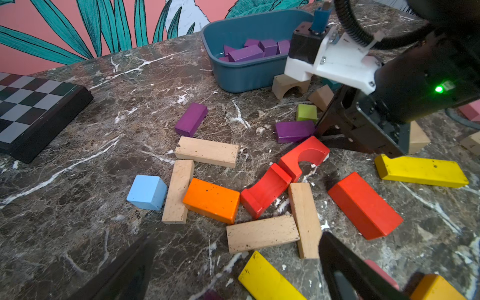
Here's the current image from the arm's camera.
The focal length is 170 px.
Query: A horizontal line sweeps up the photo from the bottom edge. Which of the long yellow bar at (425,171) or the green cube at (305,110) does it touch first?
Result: the long yellow bar
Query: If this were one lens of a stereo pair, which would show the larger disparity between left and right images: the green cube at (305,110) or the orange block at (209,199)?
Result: the orange block
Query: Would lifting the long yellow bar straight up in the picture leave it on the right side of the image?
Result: yes
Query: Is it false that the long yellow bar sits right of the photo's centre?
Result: no
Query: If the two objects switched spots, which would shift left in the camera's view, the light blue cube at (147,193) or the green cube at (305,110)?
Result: the green cube
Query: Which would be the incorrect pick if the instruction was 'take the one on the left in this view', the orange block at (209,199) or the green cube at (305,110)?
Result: the green cube
